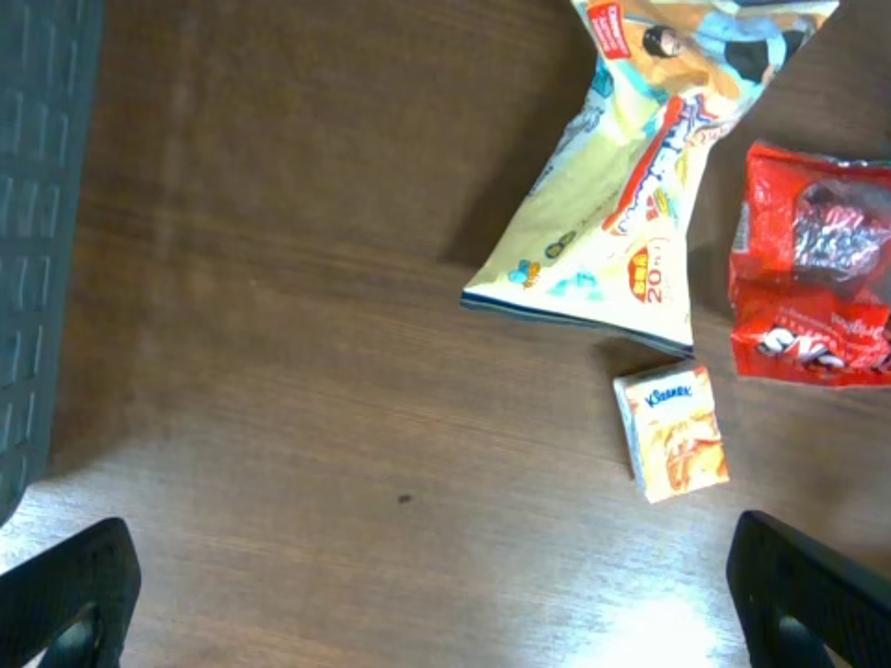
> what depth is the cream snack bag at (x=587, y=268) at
Approximately 12.4 in.
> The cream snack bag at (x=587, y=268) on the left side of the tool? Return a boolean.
False
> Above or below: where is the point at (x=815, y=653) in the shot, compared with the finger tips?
Below.
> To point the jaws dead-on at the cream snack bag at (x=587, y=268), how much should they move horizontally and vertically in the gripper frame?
Right 3.1 in, then down 1.4 in.
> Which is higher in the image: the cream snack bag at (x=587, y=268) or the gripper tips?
The cream snack bag at (x=587, y=268).
